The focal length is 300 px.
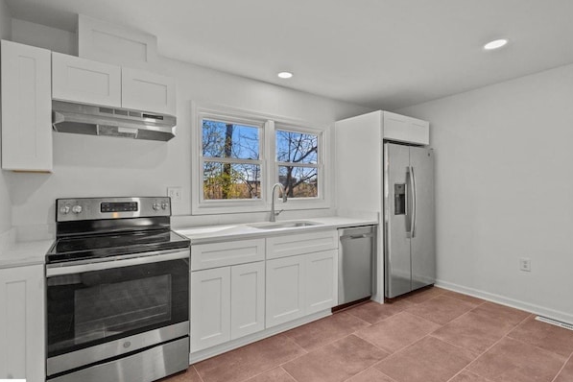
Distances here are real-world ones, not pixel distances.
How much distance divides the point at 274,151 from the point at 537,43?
2.45 m

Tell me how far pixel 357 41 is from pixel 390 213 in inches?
70.4

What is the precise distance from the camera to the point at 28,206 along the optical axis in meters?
2.06

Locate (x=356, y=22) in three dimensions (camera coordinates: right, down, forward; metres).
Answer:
(0.49, -1.18, 2.10)

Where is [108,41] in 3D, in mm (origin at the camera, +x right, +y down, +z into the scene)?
(-1268, -1066, 2135)

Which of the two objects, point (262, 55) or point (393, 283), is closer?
point (262, 55)

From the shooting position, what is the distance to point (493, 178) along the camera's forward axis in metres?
3.31

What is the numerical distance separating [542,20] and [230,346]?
128 inches

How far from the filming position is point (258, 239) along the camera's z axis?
96.6 inches

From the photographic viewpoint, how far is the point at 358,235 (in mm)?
3193

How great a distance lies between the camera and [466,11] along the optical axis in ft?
6.47

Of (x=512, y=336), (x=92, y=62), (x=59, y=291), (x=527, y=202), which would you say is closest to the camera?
(x=59, y=291)

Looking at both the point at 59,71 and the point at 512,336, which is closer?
the point at 59,71

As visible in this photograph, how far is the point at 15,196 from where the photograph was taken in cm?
203

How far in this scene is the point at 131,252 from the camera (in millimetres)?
1818

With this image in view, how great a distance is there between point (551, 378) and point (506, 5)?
2428 mm

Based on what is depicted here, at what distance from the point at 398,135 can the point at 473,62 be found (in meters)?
0.99

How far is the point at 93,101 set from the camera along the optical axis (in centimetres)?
199

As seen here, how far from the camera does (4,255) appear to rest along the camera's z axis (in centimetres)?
160

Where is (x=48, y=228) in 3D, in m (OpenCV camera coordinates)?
(-1.67, 0.26, 2.10)

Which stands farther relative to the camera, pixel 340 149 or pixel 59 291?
pixel 340 149

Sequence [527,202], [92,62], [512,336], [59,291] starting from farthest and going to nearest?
[527,202]
[512,336]
[92,62]
[59,291]

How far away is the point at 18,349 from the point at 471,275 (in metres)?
4.03
